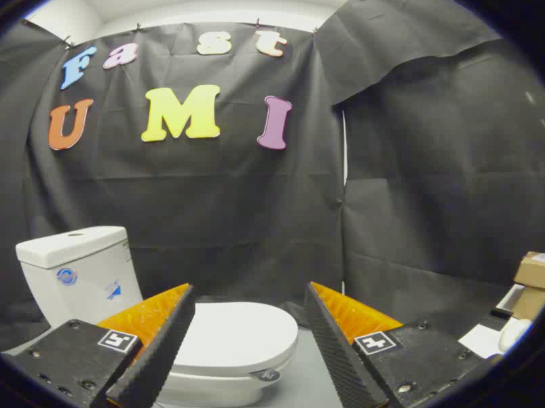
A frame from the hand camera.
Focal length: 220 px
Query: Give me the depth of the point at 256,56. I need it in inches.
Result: 38.3
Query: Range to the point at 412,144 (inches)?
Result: 25.6
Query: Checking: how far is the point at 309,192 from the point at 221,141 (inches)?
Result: 20.9
